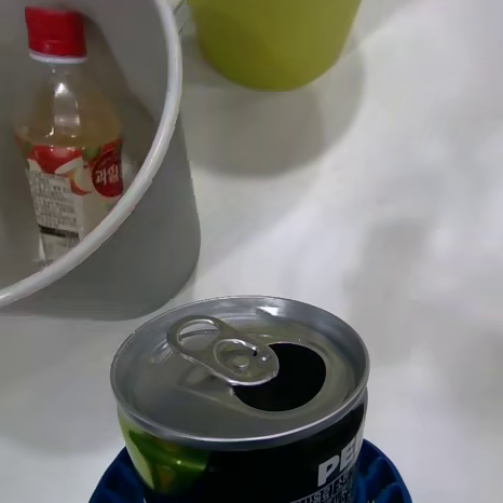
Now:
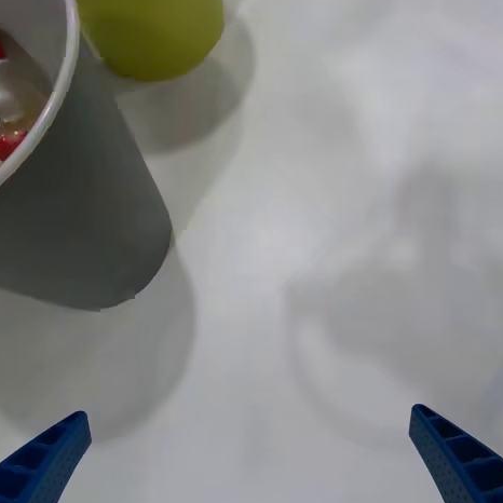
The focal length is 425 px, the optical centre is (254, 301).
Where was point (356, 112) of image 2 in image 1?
[434, 222]
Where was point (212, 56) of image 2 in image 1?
[313, 86]
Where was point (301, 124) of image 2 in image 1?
[373, 209]
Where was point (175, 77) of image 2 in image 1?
[266, 91]
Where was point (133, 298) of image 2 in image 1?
[130, 320]
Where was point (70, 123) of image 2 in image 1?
[120, 234]
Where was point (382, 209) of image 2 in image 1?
[413, 339]
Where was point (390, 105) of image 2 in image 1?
[471, 229]
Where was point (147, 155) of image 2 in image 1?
[202, 169]
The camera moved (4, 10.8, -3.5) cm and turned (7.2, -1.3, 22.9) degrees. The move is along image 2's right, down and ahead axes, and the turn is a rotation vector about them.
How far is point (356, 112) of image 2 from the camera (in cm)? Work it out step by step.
Match in image 1: (434, 222)
Lens distortion: small
With the camera's turn undone = (434, 222) rotated by (-7.2, 1.3, -22.9) degrees = (407, 210)
Parallax in y = 210 − 112 = 98 px
Pixels from centre = 210 − 301 = -91 px
Depth = (focal length × move down − pixels from centre × move ahead) ÷ parallax = (425 × 10.8 − (-91) × (-3.5)) ÷ 98 = (4590 − 318.5) ÷ 98 = 4271.5 ÷ 98 = 43.6 cm
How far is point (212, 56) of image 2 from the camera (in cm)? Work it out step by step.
Match in image 1: (313, 86)
Lens distortion: small
With the camera's turn undone = (313, 86) rotated by (-7.2, 1.3, -22.9) degrees = (246, 141)
Parallax in y = 141 − 56 = 85 px
Pixels from centre = 141 − 301 = -160 px
Depth = (focal length × move down − pixels from centre × move ahead) ÷ parallax = (425 × 10.8 − (-160) × (-3.5)) ÷ 85 = (4590 − 560) ÷ 85 = 4030 ÷ 85 = 47.4 cm
